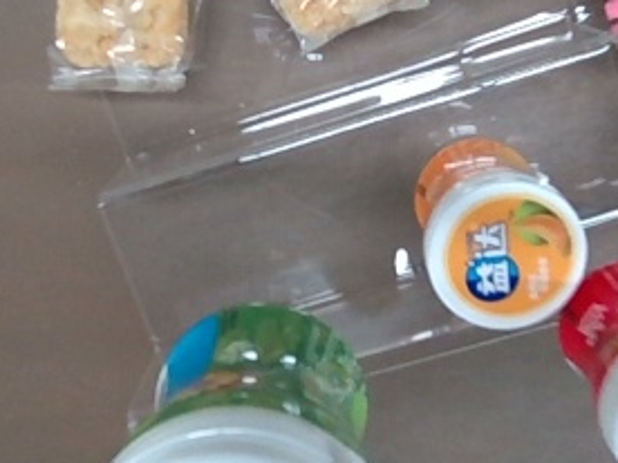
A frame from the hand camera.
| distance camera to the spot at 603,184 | 46cm |
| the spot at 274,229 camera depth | 47cm |
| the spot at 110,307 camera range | 49cm |
